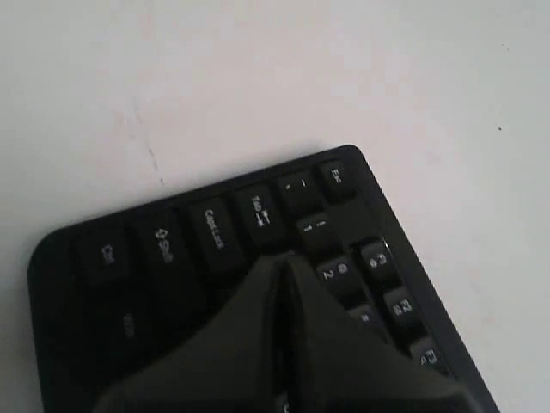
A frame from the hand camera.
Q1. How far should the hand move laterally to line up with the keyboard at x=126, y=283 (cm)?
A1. 5.1 left

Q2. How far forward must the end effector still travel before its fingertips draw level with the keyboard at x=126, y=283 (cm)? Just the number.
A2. 2.4

